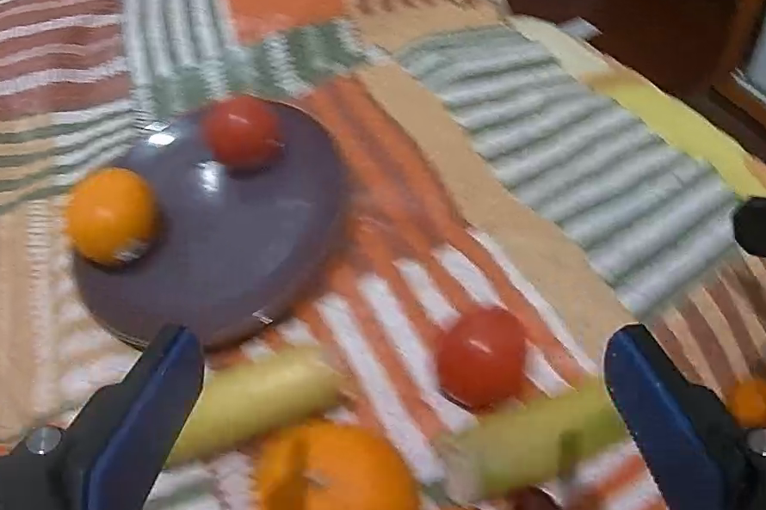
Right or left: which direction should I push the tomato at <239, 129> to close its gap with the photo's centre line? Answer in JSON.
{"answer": "right"}
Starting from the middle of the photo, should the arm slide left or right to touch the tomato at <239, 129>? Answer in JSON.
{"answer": "left"}
